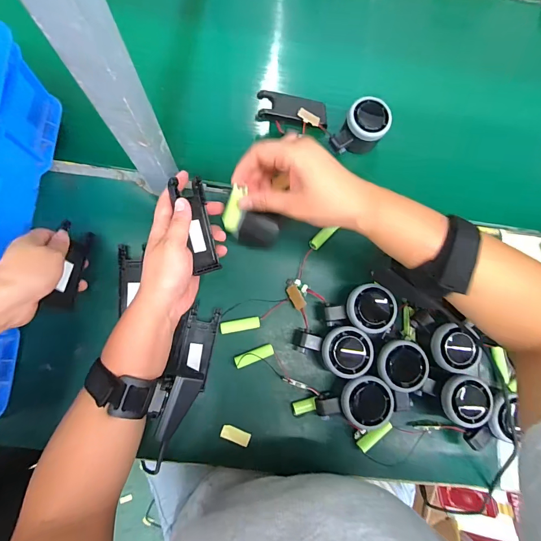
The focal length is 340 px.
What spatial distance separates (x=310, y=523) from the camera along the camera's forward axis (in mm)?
250

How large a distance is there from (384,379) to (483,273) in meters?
0.161

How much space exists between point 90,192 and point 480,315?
0.481 m

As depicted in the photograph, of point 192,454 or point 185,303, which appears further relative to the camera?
point 192,454

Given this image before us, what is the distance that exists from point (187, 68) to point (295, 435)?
0.559 metres

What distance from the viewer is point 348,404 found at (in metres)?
0.378

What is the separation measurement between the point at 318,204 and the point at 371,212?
0.045 metres

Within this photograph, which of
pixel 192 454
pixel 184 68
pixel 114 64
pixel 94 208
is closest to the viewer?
pixel 114 64

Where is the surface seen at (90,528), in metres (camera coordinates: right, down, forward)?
(-0.141, 0.203, 0.267)

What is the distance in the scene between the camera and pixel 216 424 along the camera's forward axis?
0.413m

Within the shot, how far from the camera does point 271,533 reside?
252 mm

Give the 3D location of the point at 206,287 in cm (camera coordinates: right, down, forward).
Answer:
(-8.4, 2.3, 44.7)

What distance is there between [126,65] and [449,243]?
27.8cm

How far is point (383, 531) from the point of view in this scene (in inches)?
9.01

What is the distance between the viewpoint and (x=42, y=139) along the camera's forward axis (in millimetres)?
430

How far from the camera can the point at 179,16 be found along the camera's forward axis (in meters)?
0.535

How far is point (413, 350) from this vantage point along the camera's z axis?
1.307 ft

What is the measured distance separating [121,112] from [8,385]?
13.59 inches

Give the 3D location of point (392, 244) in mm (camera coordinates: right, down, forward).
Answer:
(104, -22, 290)

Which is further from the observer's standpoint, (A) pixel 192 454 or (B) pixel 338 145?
(B) pixel 338 145

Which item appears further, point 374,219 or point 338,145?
point 338,145

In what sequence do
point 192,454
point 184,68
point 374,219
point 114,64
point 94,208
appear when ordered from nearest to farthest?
1. point 114,64
2. point 374,219
3. point 192,454
4. point 94,208
5. point 184,68

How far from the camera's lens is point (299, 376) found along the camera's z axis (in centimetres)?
43.1
